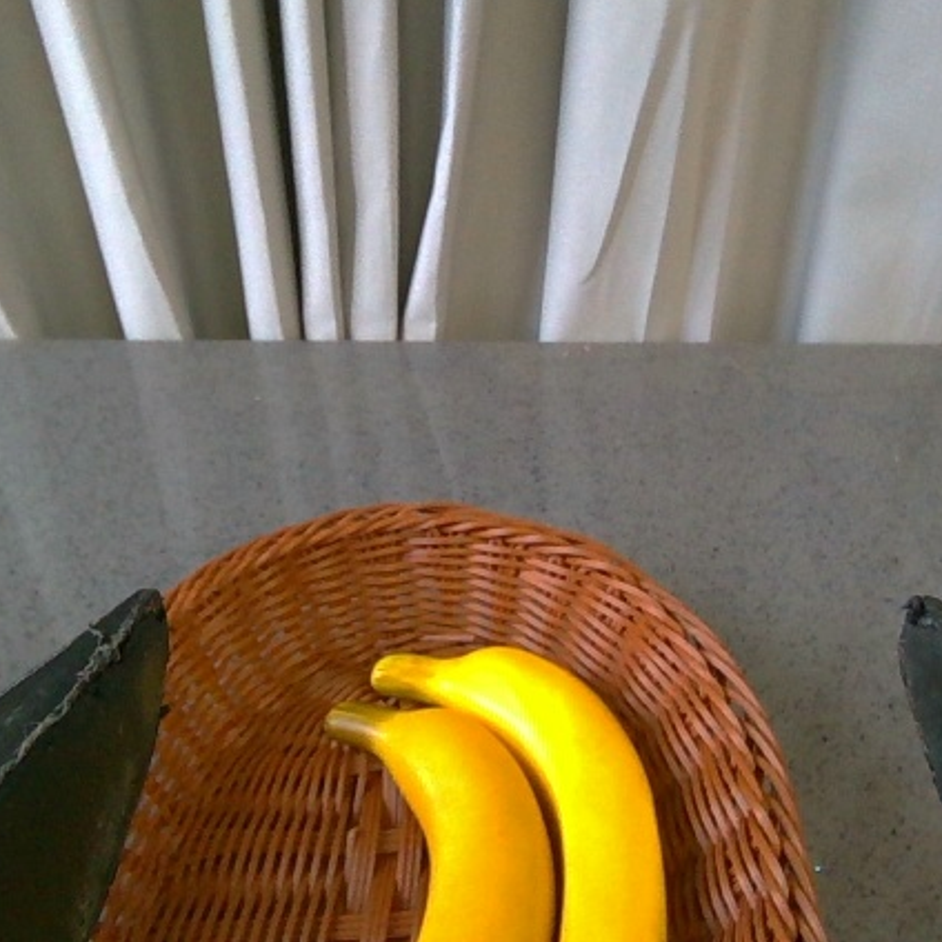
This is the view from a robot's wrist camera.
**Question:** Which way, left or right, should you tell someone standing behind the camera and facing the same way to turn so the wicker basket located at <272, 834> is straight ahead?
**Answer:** left

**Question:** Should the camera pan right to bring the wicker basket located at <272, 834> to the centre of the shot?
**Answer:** no

